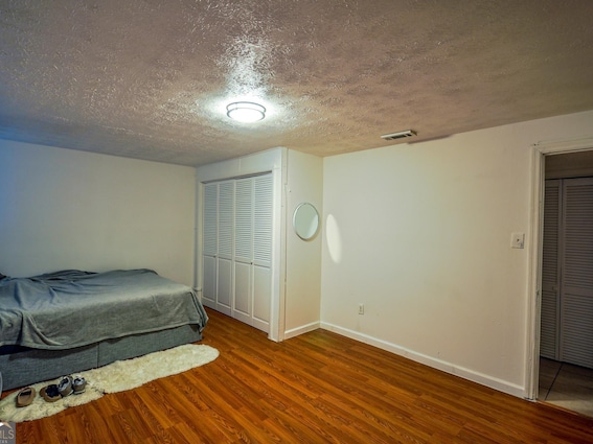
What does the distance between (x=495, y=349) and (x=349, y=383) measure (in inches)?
51.4

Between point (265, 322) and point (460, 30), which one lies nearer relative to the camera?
point (460, 30)

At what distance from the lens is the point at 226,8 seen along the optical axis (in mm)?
1238

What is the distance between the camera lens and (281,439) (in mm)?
2013

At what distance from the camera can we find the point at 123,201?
14.3ft

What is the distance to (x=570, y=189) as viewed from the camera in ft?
11.4

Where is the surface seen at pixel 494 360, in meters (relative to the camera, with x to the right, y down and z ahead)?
(1.73, 1.22, 2.78)

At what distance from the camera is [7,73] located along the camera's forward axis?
1786 millimetres

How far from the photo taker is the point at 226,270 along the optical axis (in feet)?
14.9

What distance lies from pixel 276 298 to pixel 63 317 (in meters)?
2.11

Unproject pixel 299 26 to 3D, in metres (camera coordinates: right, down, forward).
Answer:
(0.01, -0.86, 1.36)

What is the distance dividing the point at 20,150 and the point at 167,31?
3.48 meters

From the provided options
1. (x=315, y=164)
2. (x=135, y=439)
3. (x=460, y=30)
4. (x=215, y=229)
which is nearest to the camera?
(x=460, y=30)

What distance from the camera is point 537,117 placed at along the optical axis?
2.54 meters

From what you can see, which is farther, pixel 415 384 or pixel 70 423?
pixel 415 384

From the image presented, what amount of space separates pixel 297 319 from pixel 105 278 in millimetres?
2461

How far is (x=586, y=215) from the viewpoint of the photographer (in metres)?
3.39

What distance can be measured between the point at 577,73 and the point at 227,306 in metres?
4.31

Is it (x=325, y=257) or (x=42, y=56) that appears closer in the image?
(x=42, y=56)

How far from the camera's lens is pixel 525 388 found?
8.57 feet

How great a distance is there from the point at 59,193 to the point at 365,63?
4076 millimetres

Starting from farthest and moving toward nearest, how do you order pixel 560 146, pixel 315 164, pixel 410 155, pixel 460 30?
pixel 315 164, pixel 410 155, pixel 560 146, pixel 460 30

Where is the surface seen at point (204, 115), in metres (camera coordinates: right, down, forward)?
(-0.77, -0.88, 2.53)
